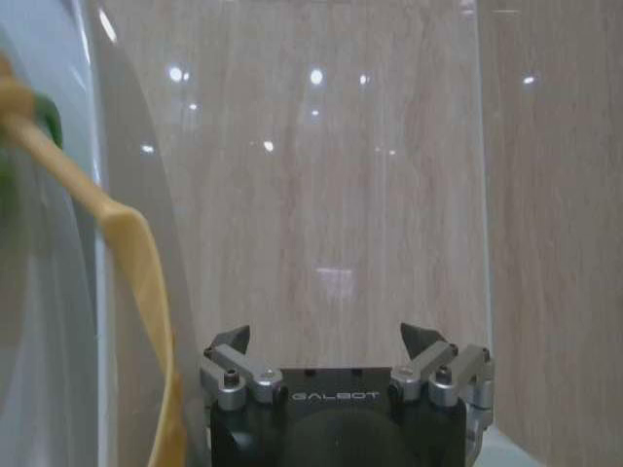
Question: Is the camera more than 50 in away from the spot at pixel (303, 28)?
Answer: Nope.

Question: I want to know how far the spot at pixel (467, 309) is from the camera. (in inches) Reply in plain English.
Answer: The image puts the spot at pixel (467, 309) at a depth of 22.0 in.

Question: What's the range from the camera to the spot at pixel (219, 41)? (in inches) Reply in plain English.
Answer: The spot at pixel (219, 41) is at a depth of 24.1 in.

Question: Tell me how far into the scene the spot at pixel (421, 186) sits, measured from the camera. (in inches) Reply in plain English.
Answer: The depth of the spot at pixel (421, 186) is 23.1 in.

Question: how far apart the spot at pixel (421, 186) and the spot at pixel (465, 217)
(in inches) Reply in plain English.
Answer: A string stretched from the spot at pixel (421, 186) to the spot at pixel (465, 217) would measure 3.6 in.

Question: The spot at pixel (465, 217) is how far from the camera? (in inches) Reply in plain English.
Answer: The camera sees the spot at pixel (465, 217) at a depth of 22.7 in.

